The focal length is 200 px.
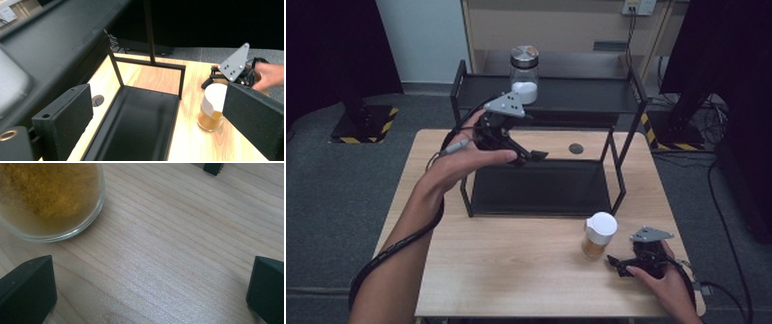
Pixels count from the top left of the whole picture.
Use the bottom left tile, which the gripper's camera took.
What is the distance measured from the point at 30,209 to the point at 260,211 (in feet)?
0.52

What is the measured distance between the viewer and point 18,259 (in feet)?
0.43

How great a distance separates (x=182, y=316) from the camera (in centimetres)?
11.7

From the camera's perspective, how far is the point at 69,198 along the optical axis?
0.369ft

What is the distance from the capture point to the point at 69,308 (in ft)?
0.38

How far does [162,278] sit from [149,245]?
2.5 cm

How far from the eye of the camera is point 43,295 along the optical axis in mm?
80

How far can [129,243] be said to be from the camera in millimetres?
139

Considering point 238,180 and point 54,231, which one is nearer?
point 54,231

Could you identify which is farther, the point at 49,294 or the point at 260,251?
the point at 260,251

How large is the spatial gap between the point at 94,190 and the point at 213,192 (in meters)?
0.10

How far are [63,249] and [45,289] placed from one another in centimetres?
5.8

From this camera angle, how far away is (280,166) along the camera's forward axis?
0.602ft

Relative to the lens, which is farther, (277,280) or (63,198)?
(63,198)

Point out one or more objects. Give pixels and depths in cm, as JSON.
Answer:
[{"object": "jar", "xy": [37, 190], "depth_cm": 9.9}]

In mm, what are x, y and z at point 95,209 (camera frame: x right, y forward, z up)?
(-32, 136, 23)

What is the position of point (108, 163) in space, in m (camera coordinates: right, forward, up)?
(-0.030, 0.178, 0.071)

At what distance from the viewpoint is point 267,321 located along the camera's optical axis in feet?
0.28
